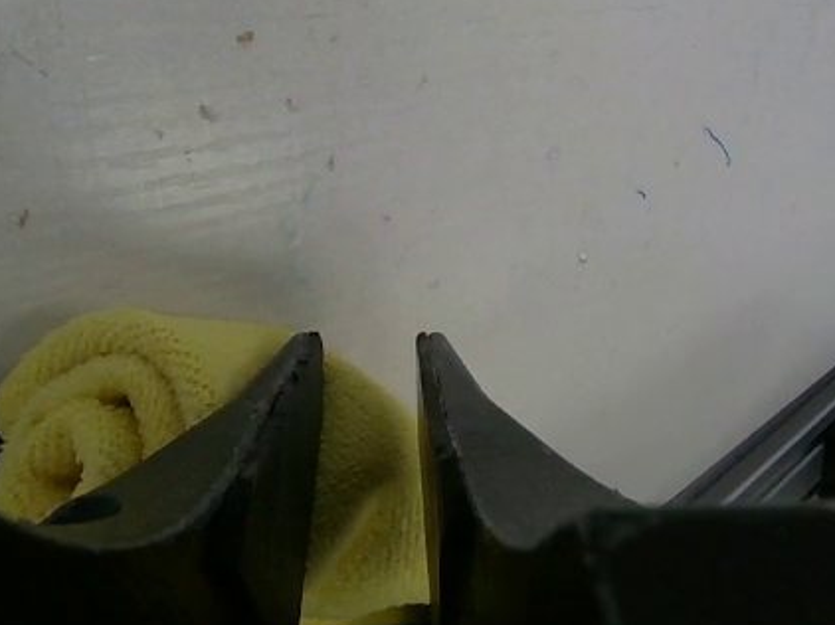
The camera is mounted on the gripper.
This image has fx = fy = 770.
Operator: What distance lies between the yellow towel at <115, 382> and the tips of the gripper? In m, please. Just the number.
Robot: 0.048
